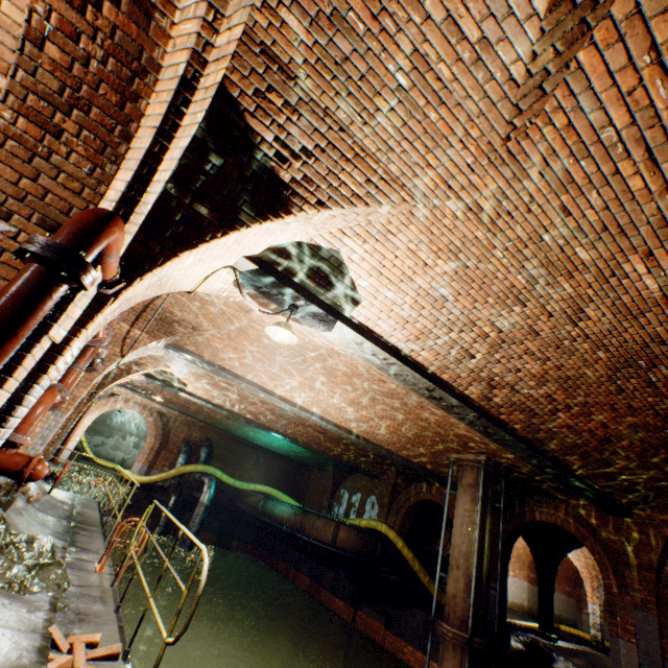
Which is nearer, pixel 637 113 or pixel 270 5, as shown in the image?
pixel 637 113

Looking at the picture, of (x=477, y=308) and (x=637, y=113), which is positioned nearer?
(x=637, y=113)

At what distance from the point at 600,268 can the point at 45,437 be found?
9097 millimetres

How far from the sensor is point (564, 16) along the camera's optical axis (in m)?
1.81

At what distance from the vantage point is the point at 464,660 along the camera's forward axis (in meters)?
7.91

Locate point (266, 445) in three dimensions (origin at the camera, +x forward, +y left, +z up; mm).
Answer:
(19016, 3833, -6329)

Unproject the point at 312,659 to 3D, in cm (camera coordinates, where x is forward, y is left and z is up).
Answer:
(1336, 86, -1300)

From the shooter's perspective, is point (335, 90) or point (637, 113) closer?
point (637, 113)

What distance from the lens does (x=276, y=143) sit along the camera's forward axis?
298 cm

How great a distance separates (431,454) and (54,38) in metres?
11.7

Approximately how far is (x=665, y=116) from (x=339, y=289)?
315 centimetres

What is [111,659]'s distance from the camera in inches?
140

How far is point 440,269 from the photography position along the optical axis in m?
3.88

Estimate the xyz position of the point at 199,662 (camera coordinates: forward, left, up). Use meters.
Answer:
(15.05, 6.04, -14.79)

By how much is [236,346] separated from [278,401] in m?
2.43

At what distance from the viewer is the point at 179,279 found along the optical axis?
3988 mm

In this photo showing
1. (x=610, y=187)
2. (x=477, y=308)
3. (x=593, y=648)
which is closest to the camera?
(x=610, y=187)

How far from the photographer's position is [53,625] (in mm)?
3566

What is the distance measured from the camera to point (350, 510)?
747 inches

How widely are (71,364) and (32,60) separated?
14.0ft

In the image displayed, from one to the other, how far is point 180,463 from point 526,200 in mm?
21643

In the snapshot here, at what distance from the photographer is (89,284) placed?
6.53 feet

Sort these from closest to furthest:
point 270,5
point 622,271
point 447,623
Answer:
point 270,5 → point 622,271 → point 447,623
